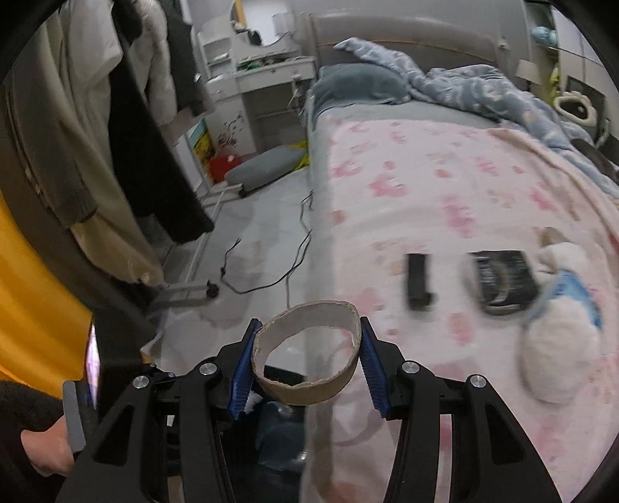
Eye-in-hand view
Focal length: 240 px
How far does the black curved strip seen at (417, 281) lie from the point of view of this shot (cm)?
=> 17.4 cm.
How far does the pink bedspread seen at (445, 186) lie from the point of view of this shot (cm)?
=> 27.5 cm.
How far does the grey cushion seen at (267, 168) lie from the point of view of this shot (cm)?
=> 125.6 cm.
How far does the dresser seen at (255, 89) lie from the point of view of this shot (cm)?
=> 117.3 cm.
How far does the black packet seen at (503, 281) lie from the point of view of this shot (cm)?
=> 14.2 cm.
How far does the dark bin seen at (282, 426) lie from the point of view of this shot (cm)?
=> 45.1 cm.
